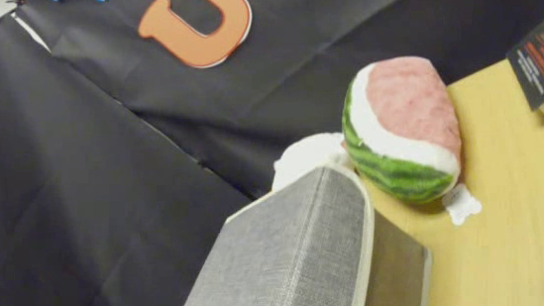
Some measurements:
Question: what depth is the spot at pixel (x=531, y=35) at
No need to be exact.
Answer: The spot at pixel (x=531, y=35) sits about 33 centimetres away.

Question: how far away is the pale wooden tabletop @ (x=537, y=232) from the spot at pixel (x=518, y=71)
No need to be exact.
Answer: Just about 28 centimetres.

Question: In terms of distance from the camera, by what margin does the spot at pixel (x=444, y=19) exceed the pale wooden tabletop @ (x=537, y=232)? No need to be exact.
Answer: 32 centimetres, approximately.

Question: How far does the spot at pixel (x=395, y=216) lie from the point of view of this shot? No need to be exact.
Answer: Maybe 42 centimetres.

